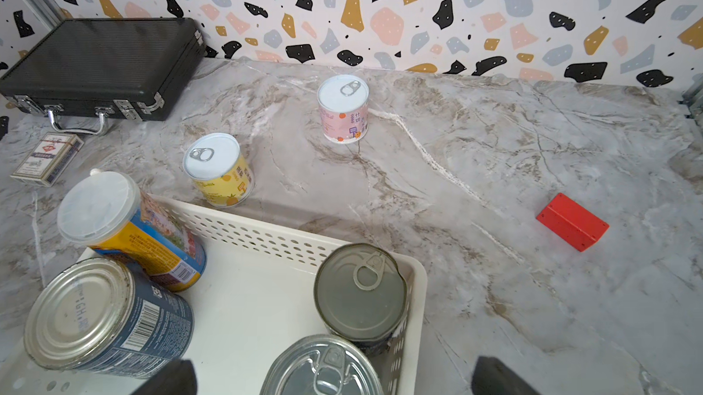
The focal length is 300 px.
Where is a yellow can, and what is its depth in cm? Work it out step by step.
Location: (217, 168)
Opposite edges: (197, 187), (241, 154)
Span in the image = sqrt((241 - 197)**2 + (187 - 154)**2) = 55 px
Actual span ~ 6.8 cm
Depth = focal length * actual span / span in the image = 300 * 6.8 / 55 = 37.1 cm
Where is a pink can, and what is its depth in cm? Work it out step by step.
Location: (343, 91)
Opposite edges: (319, 109), (367, 109)
Span in the image = 367 - 319 = 48 px
Actual span ~ 6.8 cm
Depth = focal length * actual span / span in the image = 300 * 6.8 / 48 = 42.5 cm
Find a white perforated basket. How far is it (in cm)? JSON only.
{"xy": [249, 298], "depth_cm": 34.8}
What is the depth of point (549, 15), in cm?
44.7
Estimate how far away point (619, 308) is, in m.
0.313
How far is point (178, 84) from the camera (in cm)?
53.9
